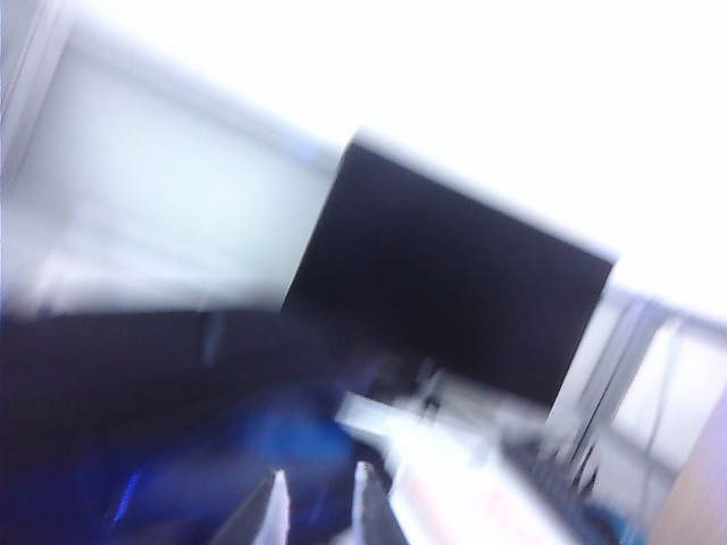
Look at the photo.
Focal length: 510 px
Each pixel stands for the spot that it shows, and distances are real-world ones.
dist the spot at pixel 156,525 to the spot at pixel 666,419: 94 cm.
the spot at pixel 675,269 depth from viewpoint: 111 cm.
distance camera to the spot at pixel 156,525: 37 cm.
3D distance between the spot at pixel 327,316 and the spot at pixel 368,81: 40 cm.
